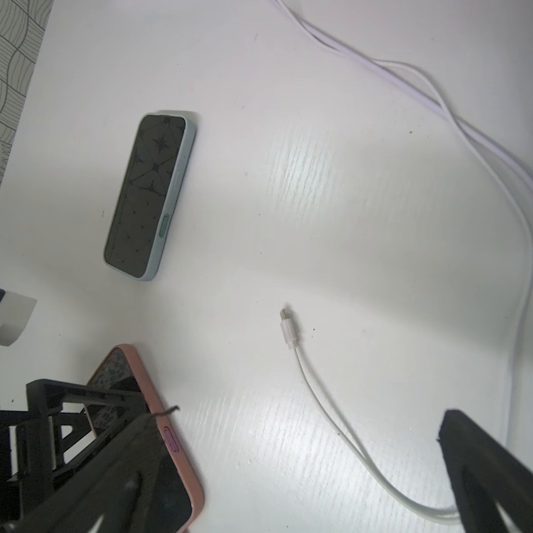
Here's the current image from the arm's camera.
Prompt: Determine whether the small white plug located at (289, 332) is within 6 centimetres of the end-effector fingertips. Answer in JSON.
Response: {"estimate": false}

